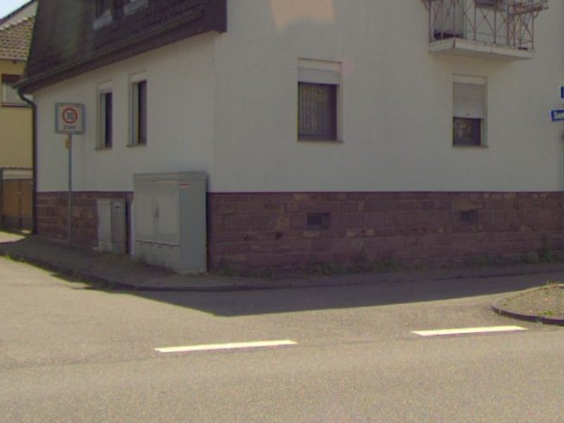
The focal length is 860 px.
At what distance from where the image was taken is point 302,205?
15.7 metres

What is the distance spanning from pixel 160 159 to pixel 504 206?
24.1ft

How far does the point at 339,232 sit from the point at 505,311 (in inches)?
234

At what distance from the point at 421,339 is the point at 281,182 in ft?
23.6

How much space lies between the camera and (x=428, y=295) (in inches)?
471

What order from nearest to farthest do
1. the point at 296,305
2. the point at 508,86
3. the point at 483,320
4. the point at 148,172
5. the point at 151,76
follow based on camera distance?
the point at 483,320, the point at 296,305, the point at 148,172, the point at 151,76, the point at 508,86

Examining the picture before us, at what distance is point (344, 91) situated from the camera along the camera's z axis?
52.8 ft

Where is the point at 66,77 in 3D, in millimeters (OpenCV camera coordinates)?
(-5124, -3101, 21058)

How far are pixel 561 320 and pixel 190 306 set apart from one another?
15.0 ft

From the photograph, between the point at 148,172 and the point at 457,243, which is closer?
the point at 148,172

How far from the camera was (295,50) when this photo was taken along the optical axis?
1556 centimetres

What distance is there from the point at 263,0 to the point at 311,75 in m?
1.58

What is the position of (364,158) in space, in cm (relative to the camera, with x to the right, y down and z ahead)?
(158, -97, 1635)

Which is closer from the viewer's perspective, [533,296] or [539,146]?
[533,296]

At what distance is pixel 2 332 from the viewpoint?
8.75 m

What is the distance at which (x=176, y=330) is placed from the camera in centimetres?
898

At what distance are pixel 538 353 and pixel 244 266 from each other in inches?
306

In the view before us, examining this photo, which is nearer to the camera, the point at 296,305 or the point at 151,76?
the point at 296,305

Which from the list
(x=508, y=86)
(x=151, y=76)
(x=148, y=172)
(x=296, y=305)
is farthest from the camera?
(x=508, y=86)

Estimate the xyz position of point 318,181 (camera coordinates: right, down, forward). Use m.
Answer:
(0.69, -0.54, 15.88)

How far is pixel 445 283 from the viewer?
43.9 feet

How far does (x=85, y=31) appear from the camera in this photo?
63.9ft

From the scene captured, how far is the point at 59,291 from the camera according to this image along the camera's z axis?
40.7 ft
